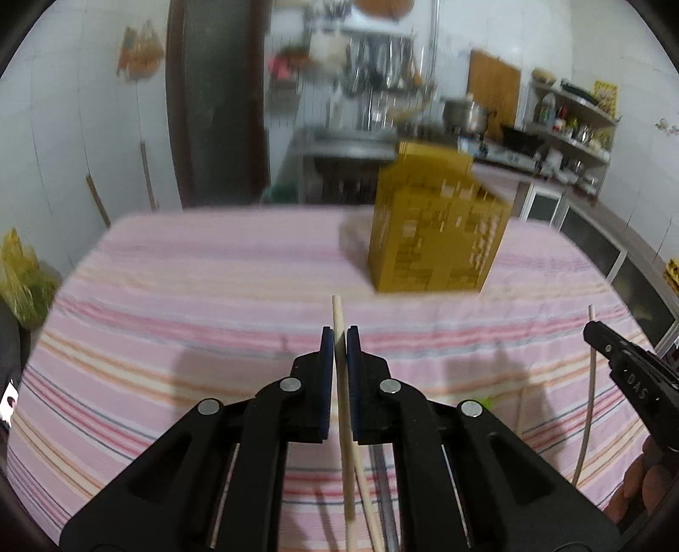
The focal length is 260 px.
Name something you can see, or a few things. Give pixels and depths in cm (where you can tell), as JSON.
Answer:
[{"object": "yellow perforated utensil holder", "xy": [437, 229], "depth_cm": 26.3}, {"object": "striped tablecloth", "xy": [212, 297], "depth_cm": 28.2}, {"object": "pale wooden chopstick", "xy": [338, 312]}, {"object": "yellow bag", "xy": [21, 280]}]

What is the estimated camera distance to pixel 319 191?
4.238 ft

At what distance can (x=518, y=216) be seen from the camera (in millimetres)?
1178

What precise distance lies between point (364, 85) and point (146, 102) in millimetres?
1344

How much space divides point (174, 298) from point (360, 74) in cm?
132.0

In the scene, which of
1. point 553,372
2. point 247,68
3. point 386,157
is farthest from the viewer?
point 247,68

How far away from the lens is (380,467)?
6.19 inches

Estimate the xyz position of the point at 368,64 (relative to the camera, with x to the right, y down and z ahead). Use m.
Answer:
(0.146, -1.054, 1.032)

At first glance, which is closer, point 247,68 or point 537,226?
point 537,226

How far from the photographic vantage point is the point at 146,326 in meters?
0.234

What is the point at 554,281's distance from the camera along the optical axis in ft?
1.122

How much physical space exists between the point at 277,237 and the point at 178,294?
6.70 inches

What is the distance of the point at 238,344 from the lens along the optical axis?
0.238m

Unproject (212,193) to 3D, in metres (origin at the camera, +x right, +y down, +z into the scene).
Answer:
(-0.845, -0.514, 1.554)

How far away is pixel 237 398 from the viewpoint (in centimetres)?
19.4

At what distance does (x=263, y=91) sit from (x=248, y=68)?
18.4cm

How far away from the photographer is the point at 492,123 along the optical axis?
1317 millimetres

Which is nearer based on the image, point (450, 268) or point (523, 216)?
point (450, 268)
